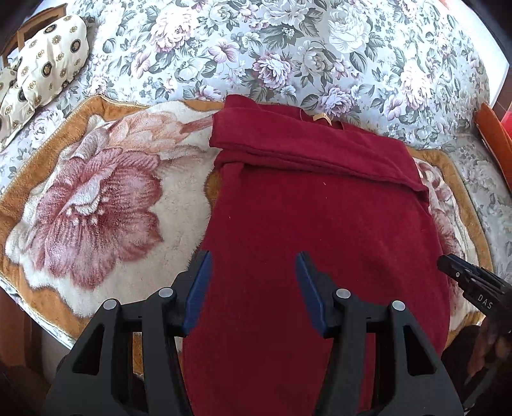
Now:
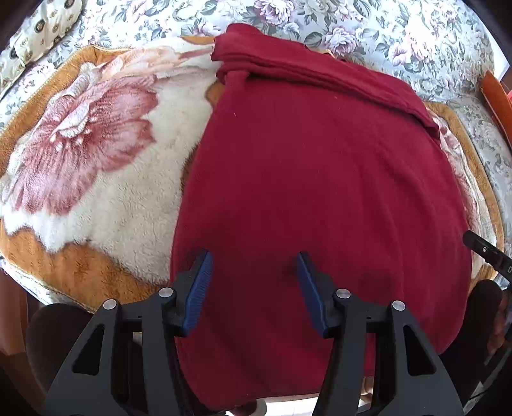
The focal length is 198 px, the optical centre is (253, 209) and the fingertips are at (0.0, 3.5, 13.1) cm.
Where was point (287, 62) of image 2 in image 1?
[280, 149]
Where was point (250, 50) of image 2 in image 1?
[244, 137]
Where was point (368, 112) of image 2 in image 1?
[355, 194]
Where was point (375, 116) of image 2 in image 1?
[362, 198]
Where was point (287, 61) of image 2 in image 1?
[280, 147]
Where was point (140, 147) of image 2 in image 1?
[151, 244]
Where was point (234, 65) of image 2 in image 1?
[229, 156]
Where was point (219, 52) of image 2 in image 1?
[216, 139]
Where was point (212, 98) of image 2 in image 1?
[210, 193]
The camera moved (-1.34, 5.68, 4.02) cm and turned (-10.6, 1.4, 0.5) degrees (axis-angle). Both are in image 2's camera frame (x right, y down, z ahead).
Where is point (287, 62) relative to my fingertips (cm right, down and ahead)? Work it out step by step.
Same point in image 1: (280, 149)
Lens distortion: too large to triangulate
Depth by eye: about 19.1 cm
Right of the camera: about 4.2 cm
Down from the camera: about -18.0 cm
From the fingertips = (right, down, depth) - fingertips = (4.2, -18.0, 19.1) - (0.0, 3.5, 13.1) = (4.2, -21.5, 6.0) cm
Would the fingertips close on that exact spot? no
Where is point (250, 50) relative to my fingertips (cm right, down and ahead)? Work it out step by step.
Same point in image 1: (244, 137)
Lens distortion: too large to triangulate
Depth by eye: about 18.5 cm
Right of the camera: about -0.4 cm
Down from the camera: about -19.6 cm
From the fingertips = (right, down, depth) - fingertips = (-0.4, -19.6, 18.5) - (0.0, 3.5, 13.1) = (-0.4, -23.1, 5.4) cm
Would the fingertips close on that exact spot? no
